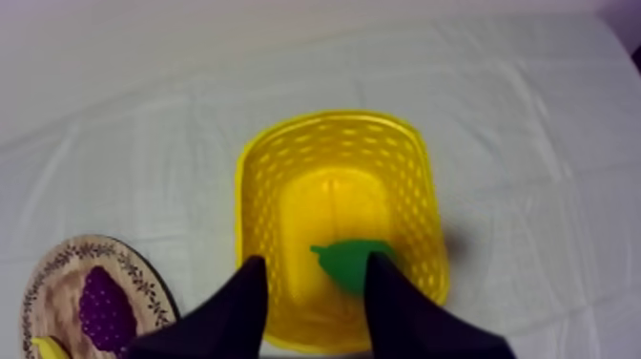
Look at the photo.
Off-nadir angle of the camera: 20°
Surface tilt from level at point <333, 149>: 80°
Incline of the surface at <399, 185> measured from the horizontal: 72°
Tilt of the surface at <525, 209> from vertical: 90°
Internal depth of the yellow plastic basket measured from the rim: 0.100 m
